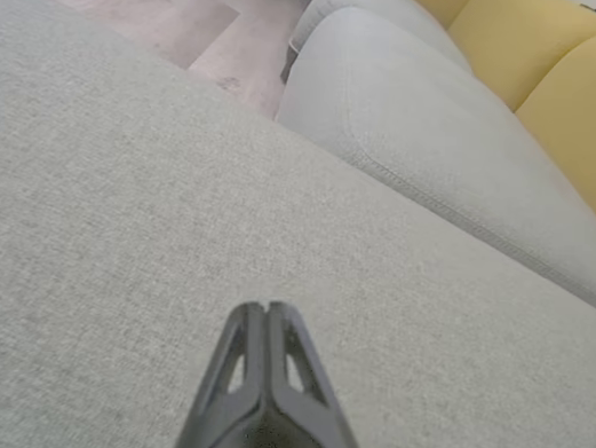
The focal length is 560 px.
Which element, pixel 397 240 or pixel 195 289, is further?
pixel 397 240

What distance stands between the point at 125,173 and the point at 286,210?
94mm

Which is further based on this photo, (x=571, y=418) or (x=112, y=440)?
(x=571, y=418)

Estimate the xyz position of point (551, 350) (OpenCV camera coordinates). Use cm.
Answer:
(16.0, 8.0, 35.6)

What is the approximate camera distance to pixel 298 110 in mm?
952

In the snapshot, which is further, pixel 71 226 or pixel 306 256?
pixel 306 256

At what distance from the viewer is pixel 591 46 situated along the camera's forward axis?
1.533m

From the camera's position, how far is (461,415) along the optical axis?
9.90 inches

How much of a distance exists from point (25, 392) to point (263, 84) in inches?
66.77

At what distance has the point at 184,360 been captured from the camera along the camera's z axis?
0.195 metres

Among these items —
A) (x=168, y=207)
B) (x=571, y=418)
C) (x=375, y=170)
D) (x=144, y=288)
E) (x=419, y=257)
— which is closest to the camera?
(x=144, y=288)

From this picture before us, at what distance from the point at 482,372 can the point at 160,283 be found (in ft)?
0.568

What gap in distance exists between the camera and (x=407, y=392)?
0.802 feet

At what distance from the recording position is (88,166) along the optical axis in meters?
0.254

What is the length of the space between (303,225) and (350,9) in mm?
1302

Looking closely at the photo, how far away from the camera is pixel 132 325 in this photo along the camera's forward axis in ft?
0.637

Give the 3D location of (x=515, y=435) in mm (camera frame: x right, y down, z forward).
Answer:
(102, 100, 261)

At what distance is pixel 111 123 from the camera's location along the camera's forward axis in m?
0.297

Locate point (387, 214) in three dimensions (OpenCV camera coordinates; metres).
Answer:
(0.062, -0.006, 0.400)

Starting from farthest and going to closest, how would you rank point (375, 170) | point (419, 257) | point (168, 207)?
1. point (375, 170)
2. point (419, 257)
3. point (168, 207)

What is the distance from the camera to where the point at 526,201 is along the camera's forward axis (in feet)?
2.504

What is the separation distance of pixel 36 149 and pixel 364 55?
85.5cm

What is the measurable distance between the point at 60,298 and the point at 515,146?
0.935 m
